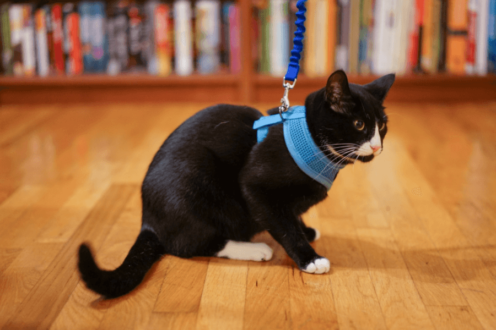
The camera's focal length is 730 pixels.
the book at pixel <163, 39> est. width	0.038 m
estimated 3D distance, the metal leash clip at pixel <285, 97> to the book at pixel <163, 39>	0.899 m
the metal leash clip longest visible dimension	0.051 m
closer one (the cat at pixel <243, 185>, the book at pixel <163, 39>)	the cat
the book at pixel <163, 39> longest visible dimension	0.171 m
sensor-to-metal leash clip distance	0.902 m
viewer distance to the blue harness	0.871 m
